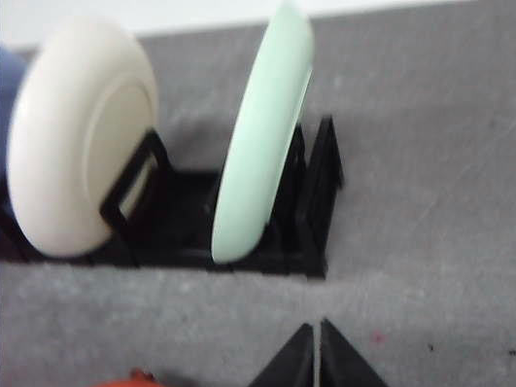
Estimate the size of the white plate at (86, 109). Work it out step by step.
Real size: about 17.2 cm
Edges: (31, 243), (119, 29)
Size in pixels = sqrt((119 - 31)^2 + (243 - 29)^2) = 231 px
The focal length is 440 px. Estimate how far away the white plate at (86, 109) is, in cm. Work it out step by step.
Distance = focal length * real size / size in pixels = 440 * 17.2 / 231 = 32.8 cm
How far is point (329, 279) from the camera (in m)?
0.361
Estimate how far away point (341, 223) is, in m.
0.397
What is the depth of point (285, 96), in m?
0.256
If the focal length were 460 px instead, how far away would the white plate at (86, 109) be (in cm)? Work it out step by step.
Distance = focal length * real size / size in pixels = 460 * 17.2 / 231 = 34.3 cm
